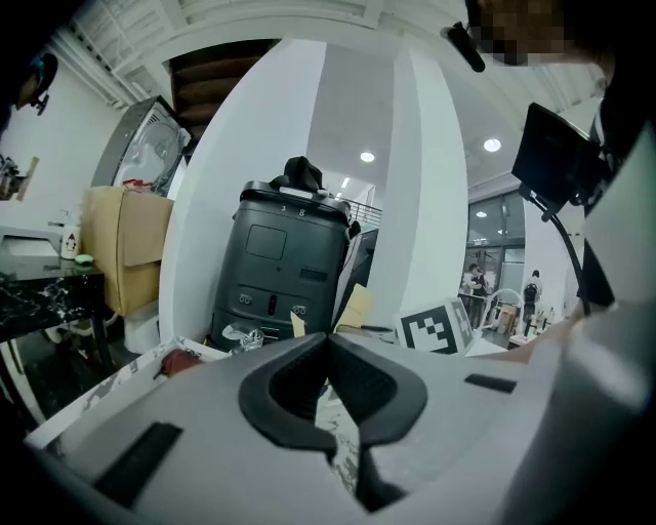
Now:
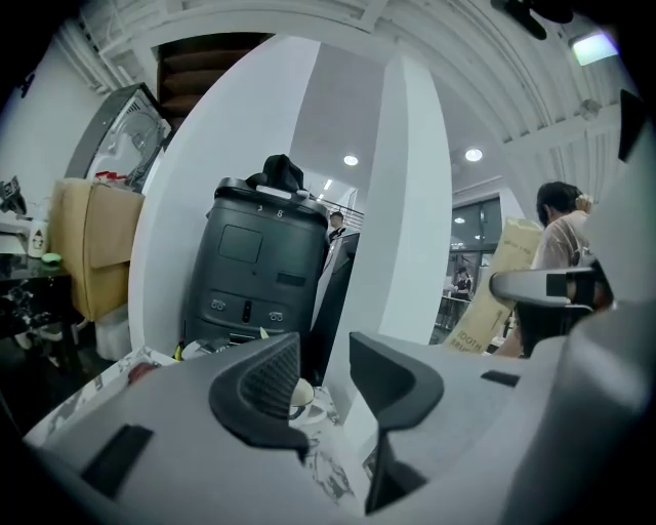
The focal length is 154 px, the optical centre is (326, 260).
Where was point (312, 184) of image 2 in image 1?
[330, 183]
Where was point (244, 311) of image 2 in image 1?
[269, 304]
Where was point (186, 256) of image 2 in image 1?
[213, 255]
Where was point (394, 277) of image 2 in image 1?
[411, 270]
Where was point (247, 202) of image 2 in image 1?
[271, 203]
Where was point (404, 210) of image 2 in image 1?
[420, 206]
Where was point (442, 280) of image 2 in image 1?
[459, 277]
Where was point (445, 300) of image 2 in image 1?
[462, 297]
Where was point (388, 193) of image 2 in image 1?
[405, 190]
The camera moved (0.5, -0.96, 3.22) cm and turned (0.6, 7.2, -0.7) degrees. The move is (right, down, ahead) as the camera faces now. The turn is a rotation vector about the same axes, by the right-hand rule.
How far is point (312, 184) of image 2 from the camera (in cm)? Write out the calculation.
Same point in image 1: (330, 183)
Lens distortion: small
With the camera's turn undone = (330, 183) rotated by (-0.6, -7.2, 0.7) degrees = (312, 185)
Parallax in y = 185 - 184 = 1 px, too small to triangulate
Estimated depth ~ 590.3 cm
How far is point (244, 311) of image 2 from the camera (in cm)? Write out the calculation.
Same point in image 1: (269, 304)
Lens distortion: too large to triangulate
Estimated depth ~ 53.7 cm
